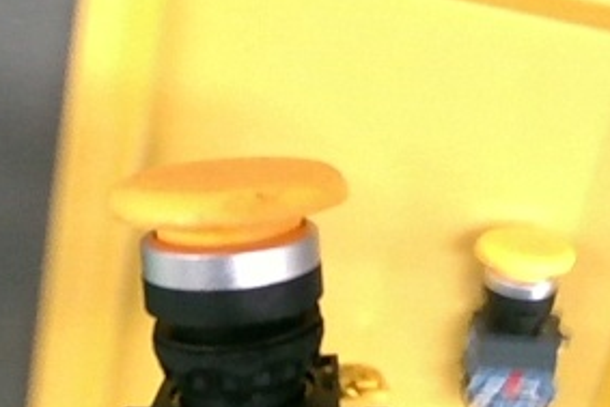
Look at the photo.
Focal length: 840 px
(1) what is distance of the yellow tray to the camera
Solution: Approx. 33.8 cm
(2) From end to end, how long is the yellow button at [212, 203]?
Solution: Approx. 3.9 cm
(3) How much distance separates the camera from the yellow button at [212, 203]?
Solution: Approx. 13.4 cm
